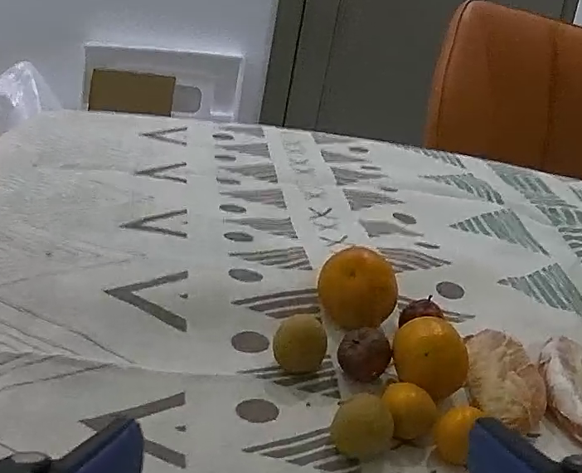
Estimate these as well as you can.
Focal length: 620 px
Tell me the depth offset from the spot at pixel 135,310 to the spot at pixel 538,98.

0.565 meters.

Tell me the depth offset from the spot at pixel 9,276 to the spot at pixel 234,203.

0.125 meters.

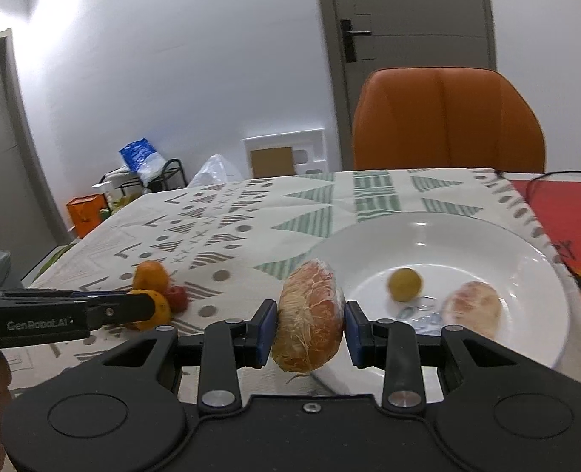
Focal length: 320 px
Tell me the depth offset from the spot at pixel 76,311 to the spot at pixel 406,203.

0.245 meters.

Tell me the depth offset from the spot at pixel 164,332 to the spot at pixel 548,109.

0.764 meters.

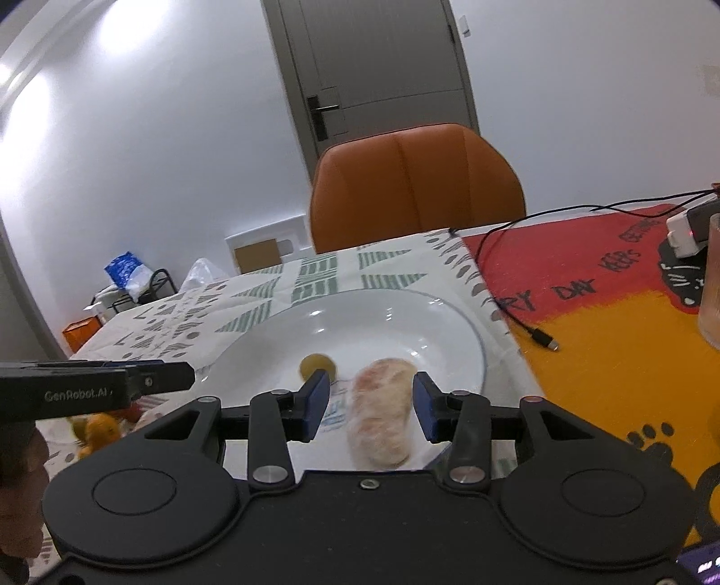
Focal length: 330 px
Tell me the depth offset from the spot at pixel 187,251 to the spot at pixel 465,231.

-1.273 meters.

